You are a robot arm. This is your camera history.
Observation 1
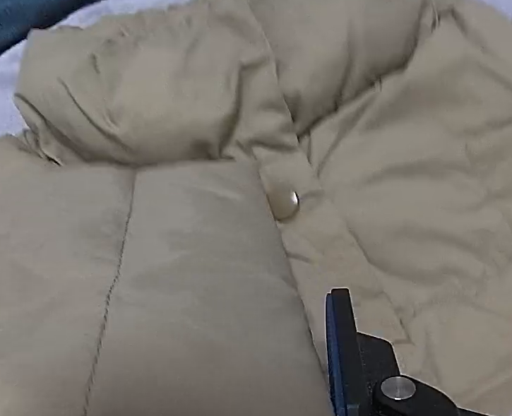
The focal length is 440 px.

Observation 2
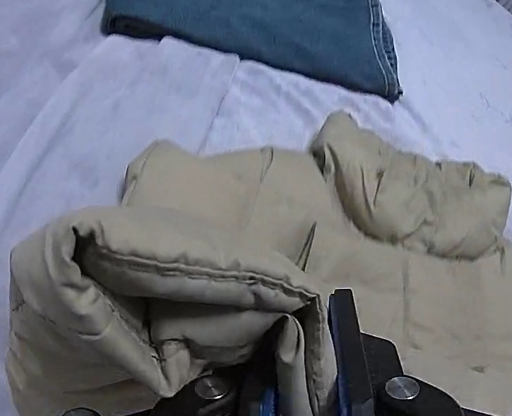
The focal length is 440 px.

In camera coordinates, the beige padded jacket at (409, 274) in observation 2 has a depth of 37.6 centimetres.
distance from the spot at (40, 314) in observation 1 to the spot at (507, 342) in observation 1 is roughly 15.9 centimetres
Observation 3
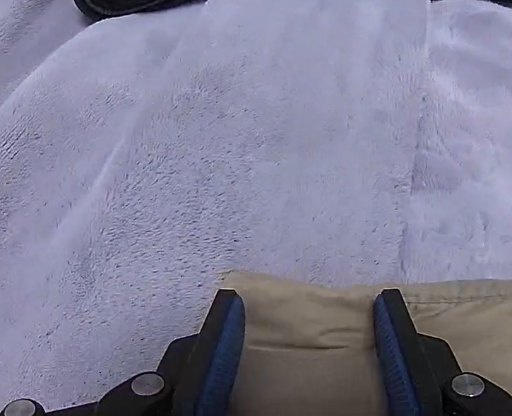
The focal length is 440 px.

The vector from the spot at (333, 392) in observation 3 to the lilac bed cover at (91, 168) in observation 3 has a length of 9.8 centimetres.
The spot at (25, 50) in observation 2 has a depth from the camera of 38.4 centimetres.
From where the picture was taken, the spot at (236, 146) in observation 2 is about 43.2 centimetres away.
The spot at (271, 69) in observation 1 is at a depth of 19.5 centimetres.
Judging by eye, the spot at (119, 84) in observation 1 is 19.2 centimetres from the camera.
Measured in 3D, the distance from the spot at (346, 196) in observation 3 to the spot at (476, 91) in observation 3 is 6.7 centimetres.
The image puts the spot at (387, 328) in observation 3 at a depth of 9.1 centimetres.
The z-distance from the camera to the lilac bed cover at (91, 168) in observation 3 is 13.4 centimetres.
